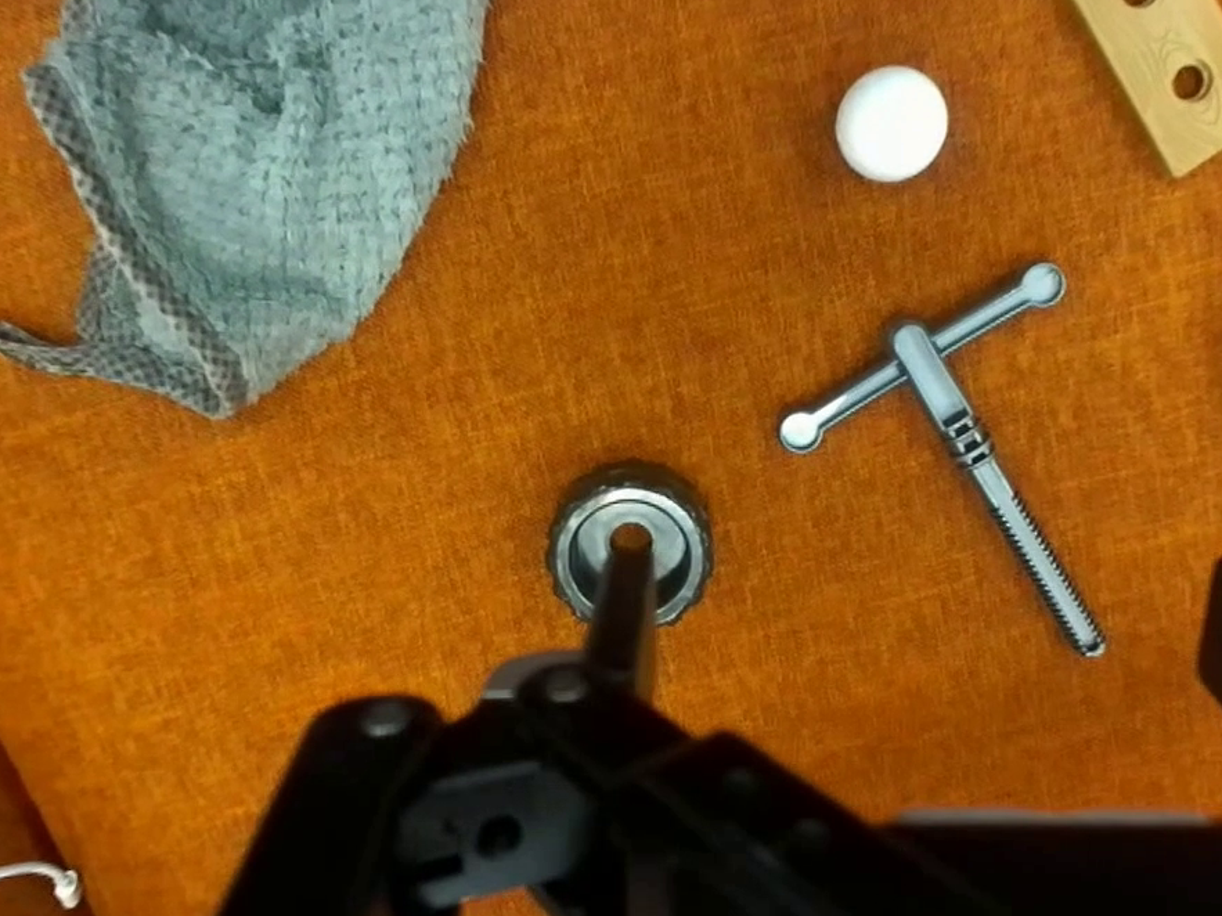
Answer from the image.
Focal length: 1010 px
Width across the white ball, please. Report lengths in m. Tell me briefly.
About 0.037 metres.
